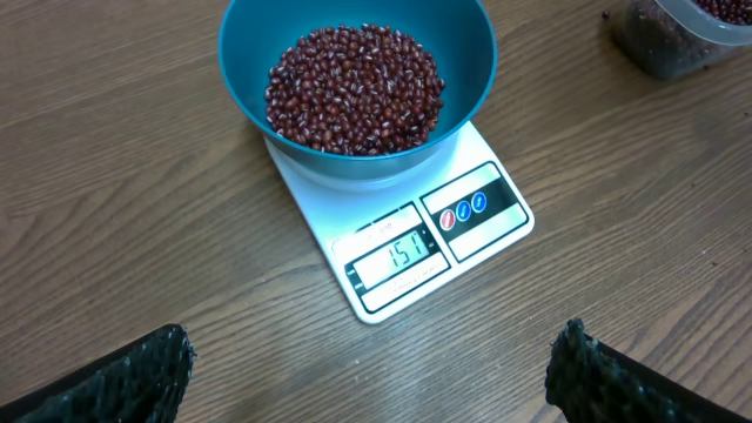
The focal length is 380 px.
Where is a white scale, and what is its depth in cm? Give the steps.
Pixel: (408, 227)
Edges: (315, 236), (485, 142)
Span in the image = √((485 − 315)² + (236 − 142)²) = 194 px
True span ≈ 14.9 cm
Distance = focal length × true span / span in the image = 380 × 14.9 / 194 = 29.2 cm
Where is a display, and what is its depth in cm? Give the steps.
Pixel: (405, 250)
Edges: (360, 277), (422, 241)
Span in the image = √((422 − 360)² + (277 − 241)²) = 72 px
True span ≈ 5.1 cm
Distance = focal length × true span / span in the image = 380 × 5.1 / 72 = 26.9 cm
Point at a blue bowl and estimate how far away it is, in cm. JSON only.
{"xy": [264, 24], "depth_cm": 25.9}
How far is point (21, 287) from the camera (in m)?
0.263
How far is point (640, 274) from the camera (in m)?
0.291
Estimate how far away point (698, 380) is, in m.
0.266
